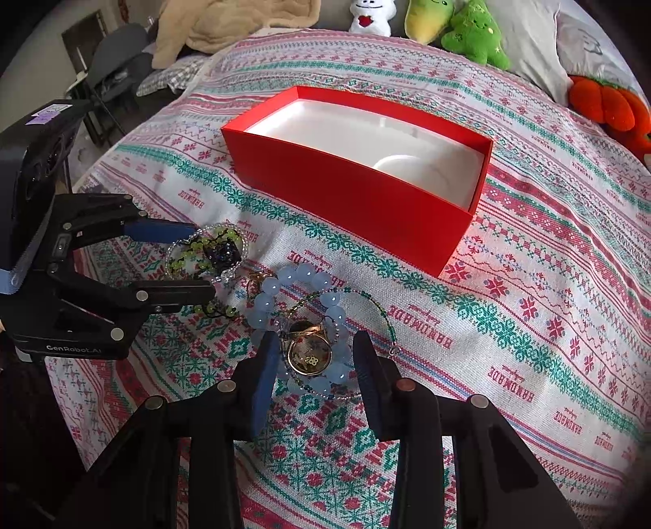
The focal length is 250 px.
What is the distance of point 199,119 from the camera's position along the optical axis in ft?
0.836

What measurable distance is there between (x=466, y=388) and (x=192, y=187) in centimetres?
26.3

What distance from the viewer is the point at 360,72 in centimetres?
29.4

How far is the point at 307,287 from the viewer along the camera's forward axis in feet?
0.490

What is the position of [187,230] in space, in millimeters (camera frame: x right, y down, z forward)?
(-101, -34, 172)

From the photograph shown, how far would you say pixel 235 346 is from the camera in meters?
0.136

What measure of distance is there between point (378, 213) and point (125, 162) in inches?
15.03

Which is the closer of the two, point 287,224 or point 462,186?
point 462,186

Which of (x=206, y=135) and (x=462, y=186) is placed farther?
(x=206, y=135)

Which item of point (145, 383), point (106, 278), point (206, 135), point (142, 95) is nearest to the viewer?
point (145, 383)

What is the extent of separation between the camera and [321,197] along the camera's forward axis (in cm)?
15.3

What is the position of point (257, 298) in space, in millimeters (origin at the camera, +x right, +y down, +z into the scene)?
(-37, 14, 149)

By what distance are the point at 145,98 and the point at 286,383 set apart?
61.26 inches

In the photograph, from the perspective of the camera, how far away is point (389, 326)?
5.22 inches

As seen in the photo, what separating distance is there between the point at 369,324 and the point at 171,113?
0.450m

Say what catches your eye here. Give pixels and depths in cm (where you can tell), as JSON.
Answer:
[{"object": "beige blanket", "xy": [228, 24]}, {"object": "pale blue bead bracelet", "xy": [265, 303]}, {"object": "thin green bead strand", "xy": [382, 318]}, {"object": "gold locket", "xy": [307, 354], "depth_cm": 13.2}, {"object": "dark chair", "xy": [109, 61]}, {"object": "orange pumpkin cushion", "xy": [610, 106]}]

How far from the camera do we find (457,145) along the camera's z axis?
0.470 feet

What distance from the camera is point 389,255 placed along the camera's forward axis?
152 millimetres
